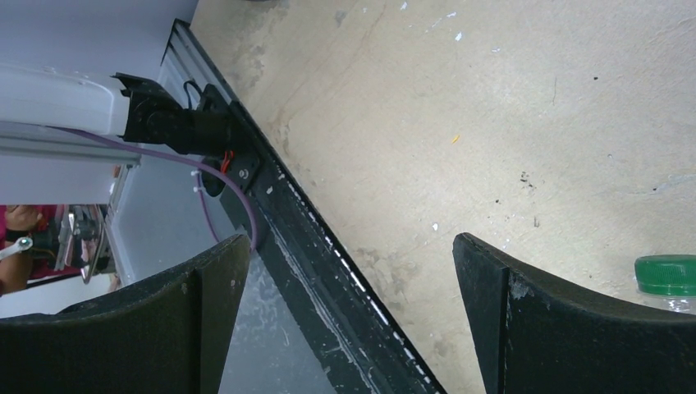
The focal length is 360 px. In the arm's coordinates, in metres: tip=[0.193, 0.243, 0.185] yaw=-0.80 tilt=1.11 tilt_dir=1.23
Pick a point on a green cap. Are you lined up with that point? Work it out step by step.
Green cap: at (666, 271)
Spot straight below the gripper: (499, 227)
Gap right in the image ≈ 0.100 m
Gap up in the image ≈ -0.019 m
Image right, in the arm's axes = (cos(yaw), sin(yaw)) = (cos(-0.80), sin(-0.80)) = (0.697, -0.717)
Image up, in the arm's axes = (-sin(yaw), cos(yaw)) = (0.717, 0.697)
Move = gap right × image right + gap up × image up = 0.100 × (0.697, -0.717) + (-0.019) × (0.717, 0.697) = (0.056, -0.085) m
New position = tip + move = (0.193, 0.243) + (0.056, -0.085) = (0.249, 0.158) m
Distance to move = √(0.056² + (-0.085)²) = 0.102 m
Lined up (within 0.02 m)? 0.102 ≥ 0.02, so no
